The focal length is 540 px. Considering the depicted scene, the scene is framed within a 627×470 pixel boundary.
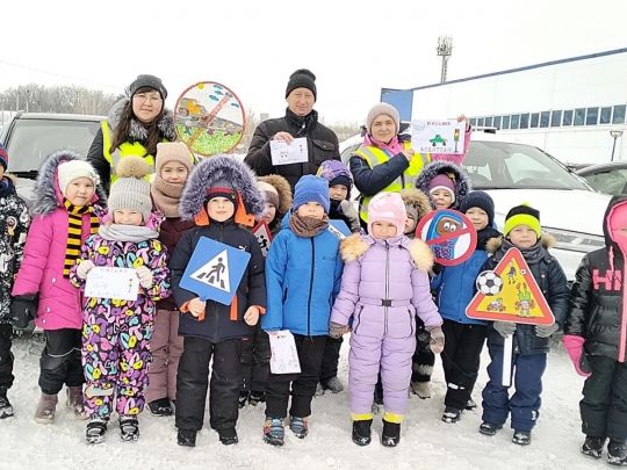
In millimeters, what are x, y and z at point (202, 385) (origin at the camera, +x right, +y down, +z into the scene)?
(-655, 890, 3133)

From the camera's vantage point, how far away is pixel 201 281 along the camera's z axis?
2982mm

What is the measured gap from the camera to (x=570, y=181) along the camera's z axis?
19.5 feet

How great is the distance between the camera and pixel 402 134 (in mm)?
5154

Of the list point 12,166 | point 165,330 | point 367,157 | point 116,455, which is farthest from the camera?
point 12,166

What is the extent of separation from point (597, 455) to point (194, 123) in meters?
3.55

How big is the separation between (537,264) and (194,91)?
111 inches

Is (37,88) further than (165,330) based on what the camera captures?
Yes

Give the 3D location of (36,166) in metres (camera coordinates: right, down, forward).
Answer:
(-2.76, -0.68, 5.22)

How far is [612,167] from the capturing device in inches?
316

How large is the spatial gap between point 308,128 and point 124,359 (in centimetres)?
219

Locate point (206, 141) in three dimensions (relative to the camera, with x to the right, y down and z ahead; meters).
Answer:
(-0.86, -0.75, 4.25)

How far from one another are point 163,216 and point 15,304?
982mm

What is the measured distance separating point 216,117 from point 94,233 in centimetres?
158

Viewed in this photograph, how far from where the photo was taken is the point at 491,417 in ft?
11.4

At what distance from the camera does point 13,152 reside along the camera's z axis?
17.4 feet

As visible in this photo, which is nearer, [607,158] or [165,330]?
[165,330]

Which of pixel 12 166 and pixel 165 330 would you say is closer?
pixel 165 330

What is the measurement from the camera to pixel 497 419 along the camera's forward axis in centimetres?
347

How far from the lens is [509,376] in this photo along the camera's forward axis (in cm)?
338

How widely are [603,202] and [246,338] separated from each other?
386cm

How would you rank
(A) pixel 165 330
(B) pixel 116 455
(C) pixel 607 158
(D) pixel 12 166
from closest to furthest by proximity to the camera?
(B) pixel 116 455
(A) pixel 165 330
(D) pixel 12 166
(C) pixel 607 158

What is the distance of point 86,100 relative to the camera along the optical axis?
195 feet
